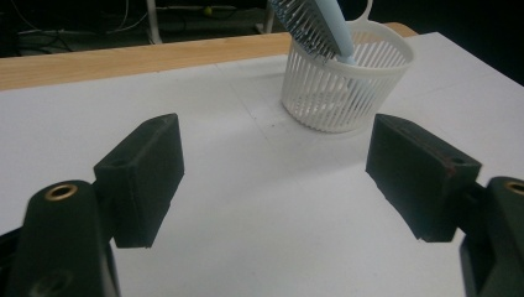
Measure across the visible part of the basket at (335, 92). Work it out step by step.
Actual size ≈ 15.7 cm
Edge pixels: (293, 115), (390, 29)
Size in pixels = √((390 − 293)² + (115 − 29)²) = 130 px
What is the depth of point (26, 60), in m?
0.348
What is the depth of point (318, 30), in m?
0.225
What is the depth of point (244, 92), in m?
0.350
